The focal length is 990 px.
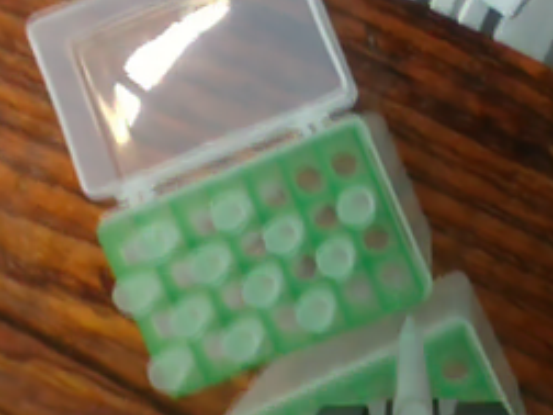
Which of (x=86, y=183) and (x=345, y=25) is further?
(x=345, y=25)

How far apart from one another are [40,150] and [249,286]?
0.21 m

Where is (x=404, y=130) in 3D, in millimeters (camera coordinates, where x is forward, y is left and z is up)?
(547, -71, 43)

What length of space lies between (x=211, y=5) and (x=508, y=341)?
0.805 ft

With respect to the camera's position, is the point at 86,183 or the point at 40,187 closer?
the point at 86,183

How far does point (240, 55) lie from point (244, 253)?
12.9 centimetres

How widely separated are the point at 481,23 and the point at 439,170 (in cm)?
8.5

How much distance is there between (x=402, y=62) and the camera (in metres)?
0.54

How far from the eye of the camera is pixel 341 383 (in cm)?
43.9

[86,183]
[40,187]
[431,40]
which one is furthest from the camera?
[40,187]

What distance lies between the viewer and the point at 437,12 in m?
0.53

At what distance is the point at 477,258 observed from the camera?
0.55m

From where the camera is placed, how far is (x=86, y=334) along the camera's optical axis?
23.49 inches

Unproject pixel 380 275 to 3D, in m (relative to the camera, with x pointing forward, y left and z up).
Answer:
(0.420, -0.044, -0.029)

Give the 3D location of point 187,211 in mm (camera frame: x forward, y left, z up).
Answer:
(427, 37, -2)

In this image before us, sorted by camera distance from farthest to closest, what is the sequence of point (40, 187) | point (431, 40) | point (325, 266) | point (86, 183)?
point (40, 187)
point (431, 40)
point (86, 183)
point (325, 266)

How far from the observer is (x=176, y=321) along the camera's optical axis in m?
0.43

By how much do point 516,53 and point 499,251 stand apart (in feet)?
0.36

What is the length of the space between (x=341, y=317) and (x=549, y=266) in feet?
0.57

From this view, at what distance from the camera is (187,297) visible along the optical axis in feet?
1.41

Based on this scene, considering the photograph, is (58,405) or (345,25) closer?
(345,25)

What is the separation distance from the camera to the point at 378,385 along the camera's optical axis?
1.400 ft

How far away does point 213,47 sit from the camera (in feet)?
1.65
